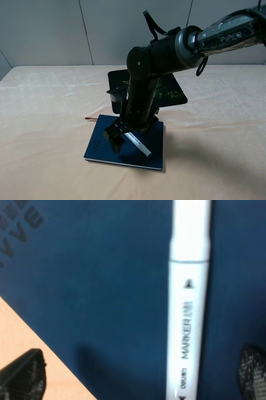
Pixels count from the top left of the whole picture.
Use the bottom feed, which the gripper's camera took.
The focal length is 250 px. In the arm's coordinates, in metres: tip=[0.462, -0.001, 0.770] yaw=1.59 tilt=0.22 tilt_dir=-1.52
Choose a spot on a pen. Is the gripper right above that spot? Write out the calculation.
Pen: pixel (189, 321)
Spot straight below the gripper: (149, 340)
Gap right in the picture ~ 0.020 m
Gap up in the picture ~ 0.022 m
Picture right, in the arm's axes = (cos(yaw), sin(yaw)) = (cos(1.59), sin(1.59)) = (-0.019, 1.000)
Picture up, in the arm's axes = (-sin(yaw), cos(yaw)) = (-1.000, -0.019)
Move = gap right * picture right + gap up * picture up = 0.020 * (-0.019, 1.000) + 0.022 * (-1.000, -0.019) = (-0.022, 0.020) m
New position = tip + move = (0.462, -0.001) + (-0.022, 0.020) = (0.440, 0.019) m
Distance to move = sqrt((-0.022)**2 + 0.020**2) = 0.030 m
Lined up (within 0.02 m)? 0.030 >= 0.02, so no
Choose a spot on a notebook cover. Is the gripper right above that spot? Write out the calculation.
Notebook cover: pixel (104, 292)
Spot straight below the gripper: (149, 340)
Gap right in the picture ~ -0.025 m
Gap up in the picture ~ 0.026 m
Picture right, in the arm's axes = (cos(yaw), sin(yaw)) = (cos(1.59), sin(1.59)) = (-0.019, 1.000)
Picture up, in the arm's axes = (-sin(yaw), cos(yaw)) = (-1.000, -0.019)
Move = gap right * picture right + gap up * picture up = -0.025 * (-0.019, 1.000) + 0.026 * (-1.000, -0.019) = (-0.026, -0.025) m
New position = tip + move = (0.462, -0.001) + (-0.026, -0.025) = (0.436, -0.026) m
Distance to move = sqrt((-0.026)**2 + (-0.025)**2) = 0.036 m
Lined up (within 0.02 m)? 0.036 >= 0.02, so no
